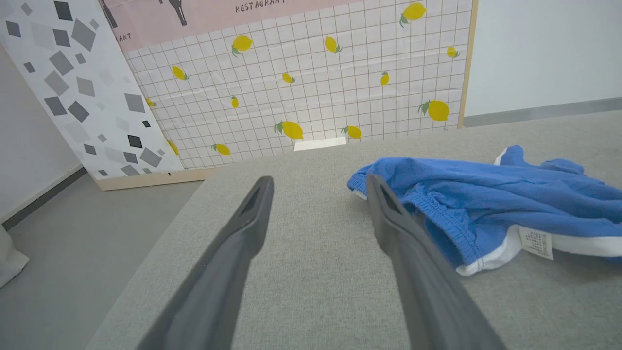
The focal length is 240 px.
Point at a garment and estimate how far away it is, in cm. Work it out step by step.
Location: (478, 200)
Opposite edges: (482, 164), (492, 268)
Size in pixels = sqrt((492 - 482)^2 + (268 - 164)^2) = 104 px
Physical size ≈ 10.3 cm
Depth = focal length * physical size / size in pixels = 240 * 10.3 / 104 = 23.8 cm
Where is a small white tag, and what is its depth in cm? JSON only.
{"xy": [536, 241], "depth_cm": 21.5}
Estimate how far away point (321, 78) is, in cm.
88.7
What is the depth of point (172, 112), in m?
0.99
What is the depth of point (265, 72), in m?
0.89
